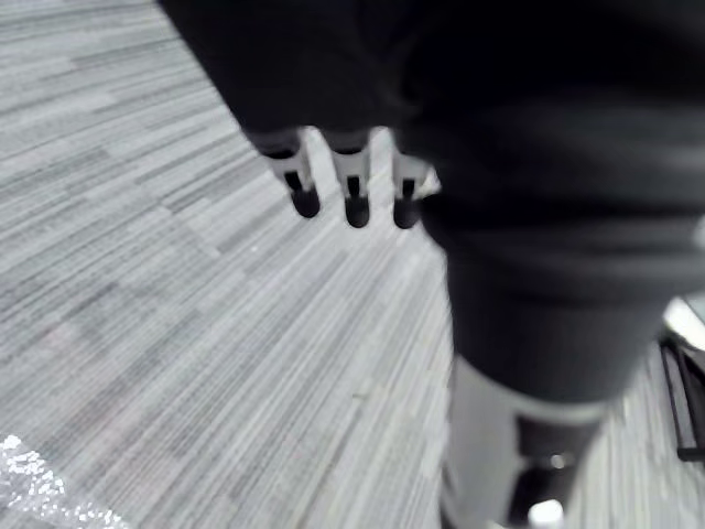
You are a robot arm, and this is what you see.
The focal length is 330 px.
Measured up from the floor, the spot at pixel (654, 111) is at 0.538 metres.
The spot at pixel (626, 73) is 0.539 metres above the floor.
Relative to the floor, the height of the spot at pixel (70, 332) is 0.000 metres.
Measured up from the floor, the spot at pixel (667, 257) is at 0.526 metres.
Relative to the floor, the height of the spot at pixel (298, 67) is 0.504 metres.
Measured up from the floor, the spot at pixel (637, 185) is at 0.530 metres.
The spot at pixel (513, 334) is 0.498 metres above the floor.
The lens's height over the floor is 0.543 metres.
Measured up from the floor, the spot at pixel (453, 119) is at 0.518 metres.
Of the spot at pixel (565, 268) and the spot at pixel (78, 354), the spot at pixel (565, 268) is higher.
